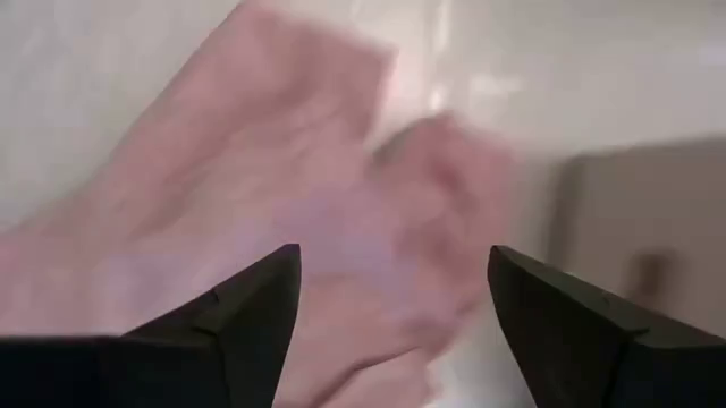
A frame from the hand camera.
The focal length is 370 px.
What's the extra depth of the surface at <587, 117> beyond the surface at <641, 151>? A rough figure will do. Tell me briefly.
Around 9 cm deeper.
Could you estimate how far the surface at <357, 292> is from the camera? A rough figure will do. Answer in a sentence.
It's 25 cm away.
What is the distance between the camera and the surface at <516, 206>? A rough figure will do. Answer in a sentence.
It's roughly 32 cm from the lens.
